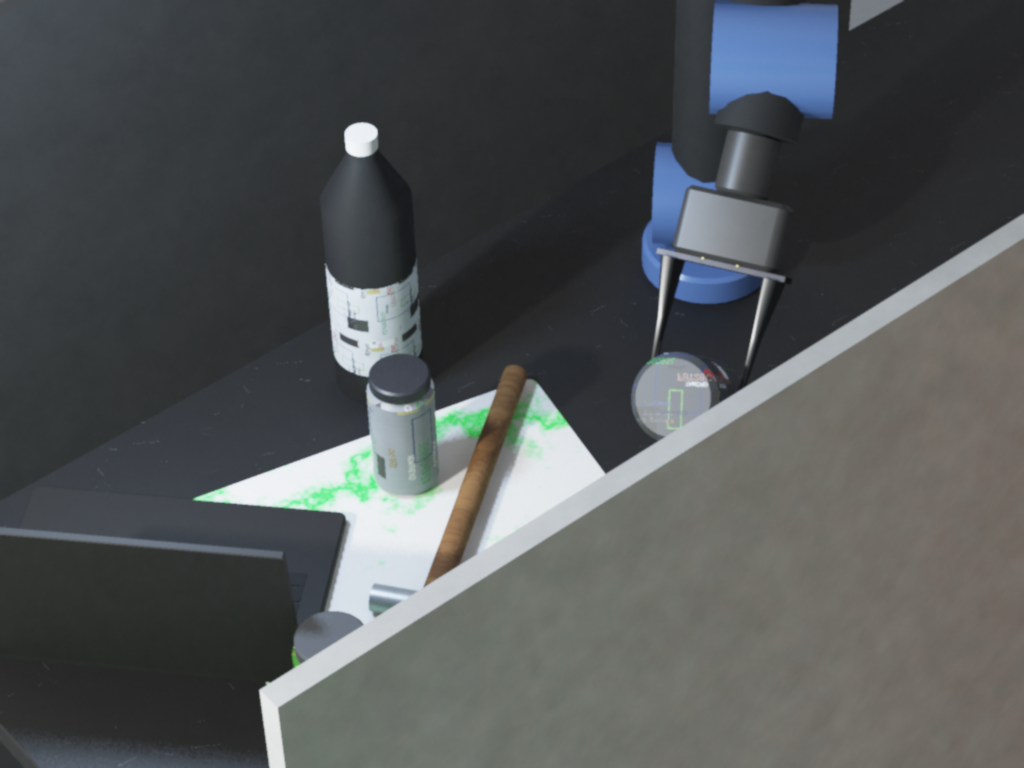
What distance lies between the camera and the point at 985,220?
9.424 ft

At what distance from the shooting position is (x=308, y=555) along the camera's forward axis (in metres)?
2.523

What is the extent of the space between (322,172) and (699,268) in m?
0.549

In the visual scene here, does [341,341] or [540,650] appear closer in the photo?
[540,650]

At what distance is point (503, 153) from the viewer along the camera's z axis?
10.870ft

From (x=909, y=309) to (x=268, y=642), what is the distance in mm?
677

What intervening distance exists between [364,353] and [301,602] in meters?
0.285

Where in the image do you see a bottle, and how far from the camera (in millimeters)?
[369,262], 2555 millimeters

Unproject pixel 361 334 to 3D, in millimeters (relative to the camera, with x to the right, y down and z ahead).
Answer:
(-147, -48, 2621)

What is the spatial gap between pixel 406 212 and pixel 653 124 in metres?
0.998

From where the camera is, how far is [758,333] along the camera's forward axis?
8.026 feet

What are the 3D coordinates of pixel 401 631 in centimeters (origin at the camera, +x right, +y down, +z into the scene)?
(-7.5, 16.8, 181.9)

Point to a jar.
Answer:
[402,424]

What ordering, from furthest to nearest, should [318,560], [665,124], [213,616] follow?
[665,124] → [318,560] → [213,616]

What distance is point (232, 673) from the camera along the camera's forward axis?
7.939 ft

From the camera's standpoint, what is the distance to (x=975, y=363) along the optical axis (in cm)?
215.5

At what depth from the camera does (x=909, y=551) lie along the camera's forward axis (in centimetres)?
225.6

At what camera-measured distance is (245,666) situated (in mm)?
2408

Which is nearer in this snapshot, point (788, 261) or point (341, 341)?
point (341, 341)
